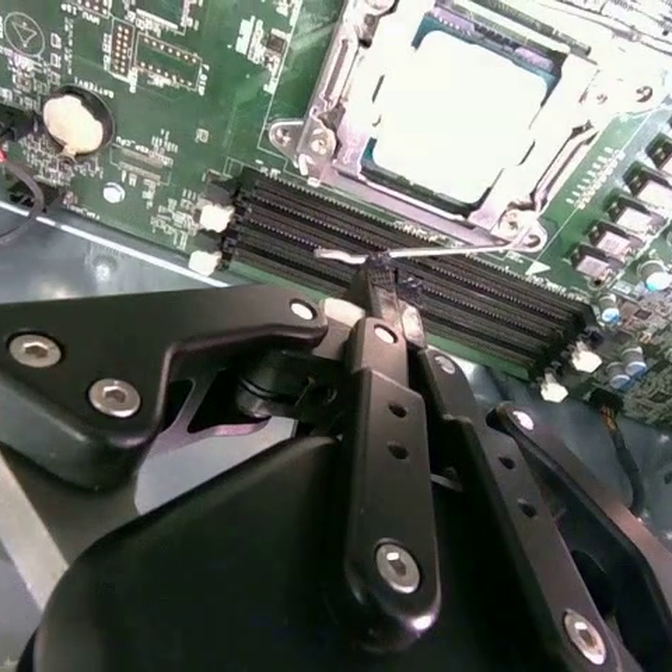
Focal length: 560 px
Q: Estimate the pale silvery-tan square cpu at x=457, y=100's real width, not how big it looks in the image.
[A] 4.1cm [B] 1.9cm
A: [A] 4.1cm
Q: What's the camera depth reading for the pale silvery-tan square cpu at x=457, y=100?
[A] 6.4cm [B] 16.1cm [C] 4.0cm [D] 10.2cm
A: [B] 16.1cm
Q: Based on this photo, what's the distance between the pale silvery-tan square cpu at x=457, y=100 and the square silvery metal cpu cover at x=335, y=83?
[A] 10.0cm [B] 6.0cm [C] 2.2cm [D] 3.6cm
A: [D] 3.6cm
